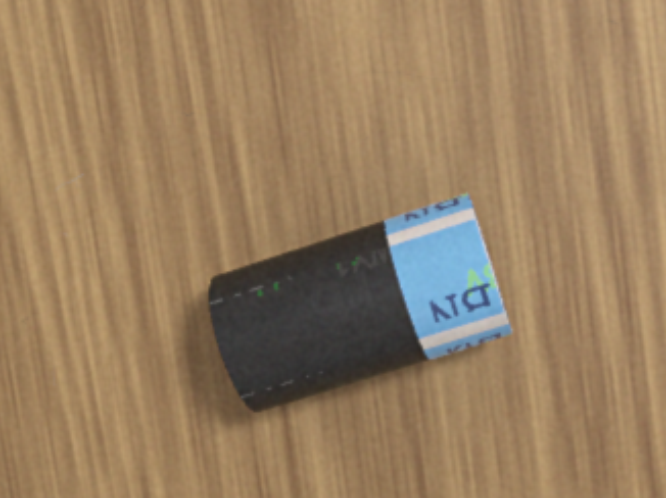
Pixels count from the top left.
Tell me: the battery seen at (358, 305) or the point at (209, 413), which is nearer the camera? The battery seen at (358, 305) is nearer.
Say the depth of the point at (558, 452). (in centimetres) Approximately 25.8 cm.
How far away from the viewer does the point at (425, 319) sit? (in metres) Its depth is about 0.230 m.
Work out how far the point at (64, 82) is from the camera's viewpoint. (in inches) I'd say 10.7 in.
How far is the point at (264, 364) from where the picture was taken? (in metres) It's about 0.234 m away.
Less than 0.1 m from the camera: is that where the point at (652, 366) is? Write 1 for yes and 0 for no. 0
